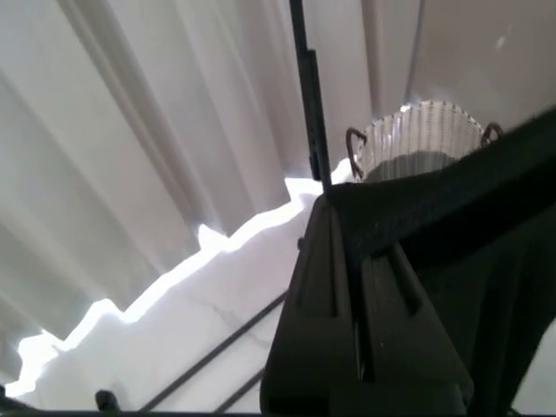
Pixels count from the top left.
Is the spot at pixel (42, 396) farther from the camera than the spot at pixel (46, 176)?
yes

Is the spot at pixel (5, 119) farther from the camera than the spot at pixel (396, 34)?
no

Is the spot at pixel (460, 139) farther from the camera than the spot at pixel (432, 42)?
no

